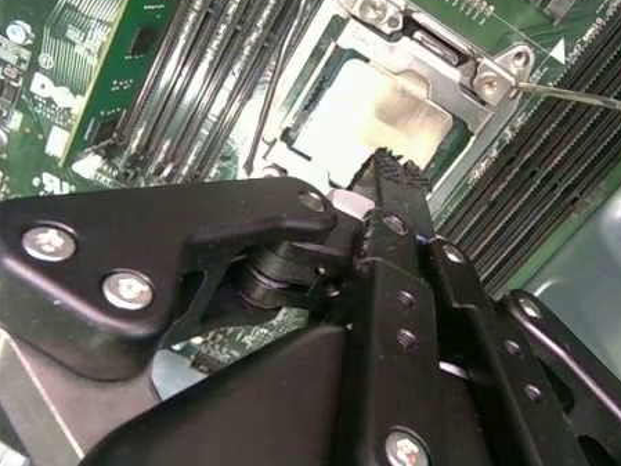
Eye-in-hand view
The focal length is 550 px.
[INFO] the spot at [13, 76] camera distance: 0.199 m
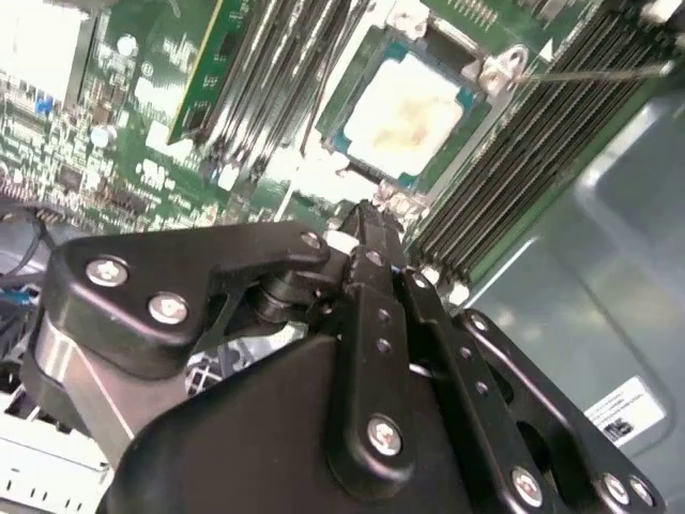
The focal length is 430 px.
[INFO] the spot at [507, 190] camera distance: 0.211 m
